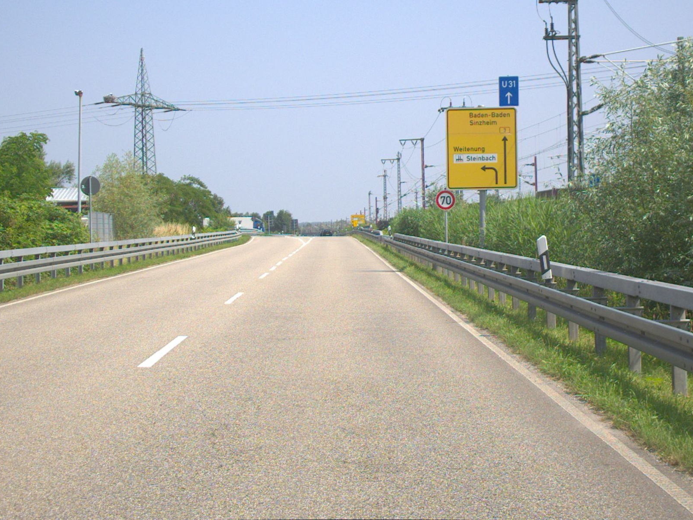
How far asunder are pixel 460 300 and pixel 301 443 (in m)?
16.1

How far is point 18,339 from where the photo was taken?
58.4 ft

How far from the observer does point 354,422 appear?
35.6ft

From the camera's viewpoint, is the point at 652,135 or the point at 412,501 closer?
the point at 412,501

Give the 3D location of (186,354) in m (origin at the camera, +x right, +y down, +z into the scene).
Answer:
(-1.73, 1.02, 16.14)

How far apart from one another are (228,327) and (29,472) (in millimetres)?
10938

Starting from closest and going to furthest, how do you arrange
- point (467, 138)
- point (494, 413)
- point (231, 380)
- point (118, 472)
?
point (118, 472) < point (494, 413) < point (231, 380) < point (467, 138)

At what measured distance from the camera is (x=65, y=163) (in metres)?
47.3

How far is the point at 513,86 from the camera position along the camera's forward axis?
43854 mm

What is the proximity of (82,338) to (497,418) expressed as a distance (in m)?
8.11

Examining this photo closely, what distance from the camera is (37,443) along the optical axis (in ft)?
32.2

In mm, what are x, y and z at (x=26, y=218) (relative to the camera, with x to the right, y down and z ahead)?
(-7105, -909, 32964)

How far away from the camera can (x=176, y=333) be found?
18910 millimetres

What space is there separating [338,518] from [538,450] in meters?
2.48

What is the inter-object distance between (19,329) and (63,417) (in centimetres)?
861

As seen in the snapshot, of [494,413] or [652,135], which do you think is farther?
[652,135]

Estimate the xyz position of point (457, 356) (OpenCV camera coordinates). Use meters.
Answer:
(1.19, 1.03, 15.95)

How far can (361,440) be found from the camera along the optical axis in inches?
399

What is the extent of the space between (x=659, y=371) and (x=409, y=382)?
3015mm

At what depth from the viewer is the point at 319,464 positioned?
30.2 feet

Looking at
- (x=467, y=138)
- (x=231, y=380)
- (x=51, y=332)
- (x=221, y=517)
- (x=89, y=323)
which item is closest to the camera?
(x=221, y=517)

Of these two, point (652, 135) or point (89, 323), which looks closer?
point (89, 323)

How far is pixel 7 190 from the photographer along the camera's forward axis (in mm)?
39351
